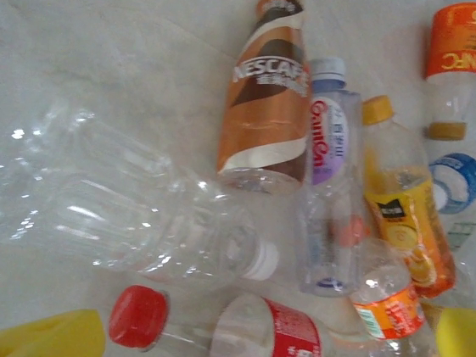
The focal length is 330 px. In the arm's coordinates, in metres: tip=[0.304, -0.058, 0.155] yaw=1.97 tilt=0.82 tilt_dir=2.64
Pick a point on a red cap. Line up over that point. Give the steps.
Red cap: at (138, 315)
Going straight down, the gripper lands at: (137, 271)
Error right in the picture ~ -0.003 m
Error up in the picture ~ -0.020 m
Picture right, in the arm's axes = (cos(yaw), sin(yaw)) = (cos(1.97), sin(1.97)) = (-0.389, 0.921)
Picture up, in the arm's axes = (-sin(yaw), cos(yaw)) = (-0.921, -0.389)
Move = error right * picture right + error up * picture up = -0.003 * (-0.389, 0.921) + (-0.020) * (-0.921, -0.389) = (0.020, 0.005) m
New position = tip + move = (0.304, -0.058) + (0.020, 0.005) = (0.324, -0.053) m
Length of the move = sqrt(0.020**2 + 0.005**2) = 0.021 m
Lined up already (within 0.02 m)? 0.021 >= 0.02, so no
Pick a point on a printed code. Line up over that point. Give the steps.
Printed code: at (372, 326)
Going straight down, the gripper lands at: (137, 271)
Error right in the picture ~ 0.209 m
Error up in the picture ~ -0.077 m
Picture right, in the arm's axes = (cos(yaw), sin(yaw)) = (cos(1.97), sin(1.97)) = (-0.389, 0.921)
Picture up, in the arm's axes = (-sin(yaw), cos(yaw)) = (-0.921, -0.389)
Move = error right * picture right + error up * picture up = 0.209 * (-0.389, 0.921) + (-0.077) * (-0.921, -0.389) = (-0.010, 0.222) m
New position = tip + move = (0.304, -0.058) + (-0.010, 0.222) = (0.294, 0.164) m
Length of the move = sqrt((-0.010)**2 + 0.222**2) = 0.222 m
Lined up already (within 0.02 m)? 0.222 >= 0.02, so no
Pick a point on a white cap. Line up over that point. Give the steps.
White cap: at (325, 68)
Going straight down, the gripper lands at: (137, 271)
Error right in the picture ~ 0.134 m
Error up in the picture ~ 0.138 m
Picture right, in the arm's axes = (cos(yaw), sin(yaw)) = (cos(1.97), sin(1.97)) = (-0.389, 0.921)
Picture up, in the arm's axes = (-sin(yaw), cos(yaw)) = (-0.921, -0.389)
Move = error right * picture right + error up * picture up = 0.134 * (-0.389, 0.921) + 0.138 * (-0.921, -0.389) = (-0.179, 0.070) m
New position = tip + move = (0.304, -0.058) + (-0.179, 0.070) = (0.125, 0.012) m
Length of the move = sqrt((-0.179)**2 + 0.070**2) = 0.192 m
Lined up already (within 0.02 m)? 0.192 >= 0.02, so no
